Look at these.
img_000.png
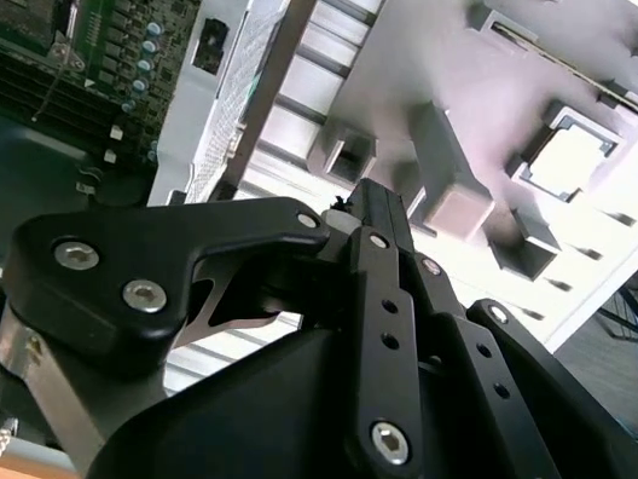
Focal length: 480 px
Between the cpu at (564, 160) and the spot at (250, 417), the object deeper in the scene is the cpu at (564, 160).
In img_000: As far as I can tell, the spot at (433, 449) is 73 mm from the camera.
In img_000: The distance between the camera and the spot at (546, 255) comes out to 371 mm.
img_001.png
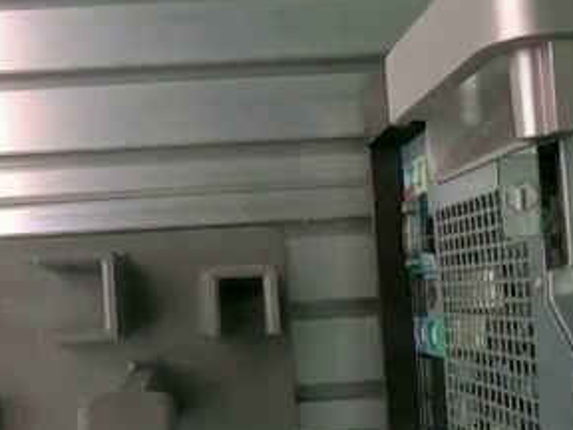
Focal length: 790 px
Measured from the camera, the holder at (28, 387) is 357 mm away.
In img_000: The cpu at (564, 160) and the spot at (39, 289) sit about 362 mm from each other.
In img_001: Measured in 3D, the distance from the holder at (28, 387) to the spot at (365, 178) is 190 mm.
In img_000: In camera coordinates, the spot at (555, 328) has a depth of 461 mm.
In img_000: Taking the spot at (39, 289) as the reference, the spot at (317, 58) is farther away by 275 mm.
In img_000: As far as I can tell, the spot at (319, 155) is 378 mm from the camera.
